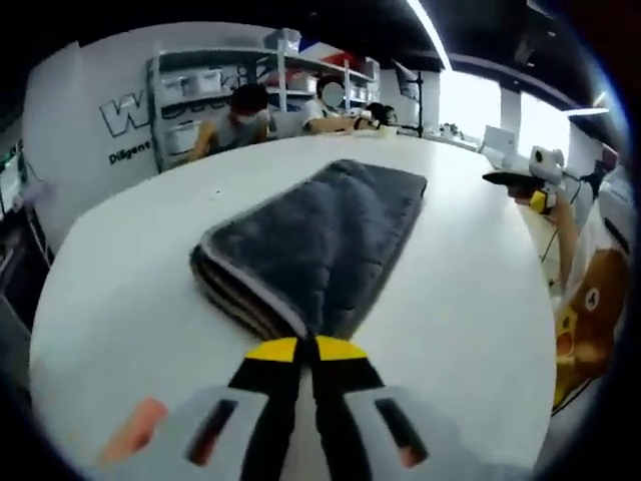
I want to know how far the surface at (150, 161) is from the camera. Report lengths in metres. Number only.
1.618
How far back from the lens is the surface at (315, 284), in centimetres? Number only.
15.6
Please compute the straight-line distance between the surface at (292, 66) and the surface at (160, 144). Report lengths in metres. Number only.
2.373
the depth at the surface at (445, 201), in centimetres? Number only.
36.1
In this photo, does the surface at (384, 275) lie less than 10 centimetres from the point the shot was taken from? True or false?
False.
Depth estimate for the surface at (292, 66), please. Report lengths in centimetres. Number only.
252.3
